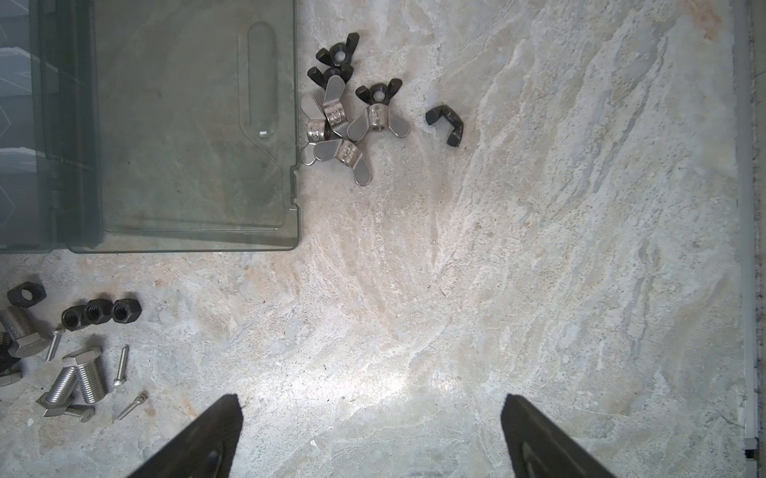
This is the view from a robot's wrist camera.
Prompt: Which half of the frame is the worse place to drop a tool that must not touch the black nut seen at <126, 311>, right or left?
1: right 2: left
Response: 2: left

Prompt: Suppose a fan blew on the black nut seen at <126, 311> from the side that faces away from the centre of the picture. Which way would it get pushed, right or left?
1: right 2: left
Response: 1: right

